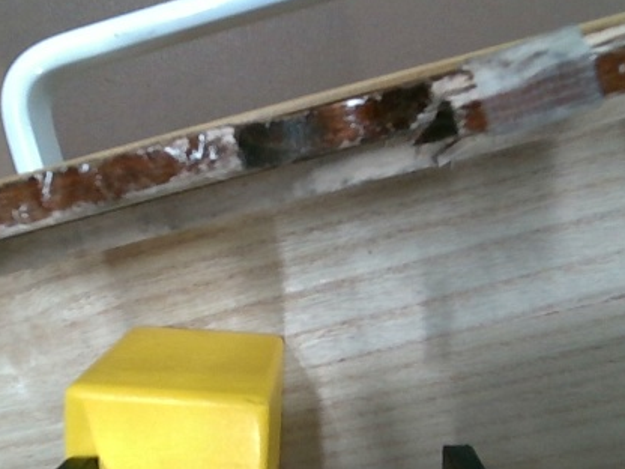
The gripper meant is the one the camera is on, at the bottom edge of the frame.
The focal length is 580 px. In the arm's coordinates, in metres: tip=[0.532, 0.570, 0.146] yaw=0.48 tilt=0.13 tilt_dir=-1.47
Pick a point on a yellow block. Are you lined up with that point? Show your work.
Yellow block: pixel (179, 447)
Spot straight below the gripper: (271, 457)
Error right in the picture ≈ -0.020 m
Error up in the picture ≈ 0.017 m
Picture right, in the arm's axes = (cos(yaw), sin(yaw)) = (cos(0.48), sin(0.48)) = (0.887, 0.462)
Picture up, in the arm's axes = (-sin(yaw), cos(yaw)) = (-0.462, 0.887)
Move = error right * picture right + error up * picture up = -0.020 * (0.887, 0.462) + 0.017 * (-0.462, 0.887) = (-0.026, 0.006) m
New position = tip + move = (0.532, 0.570) + (-0.026, 0.006) = (0.506, 0.576) m
Distance to move = sqrt((-0.026)^2 + 0.006^2) = 0.027 m
Lined up (within 0.02 m)? 0.027 >= 0.02, so no
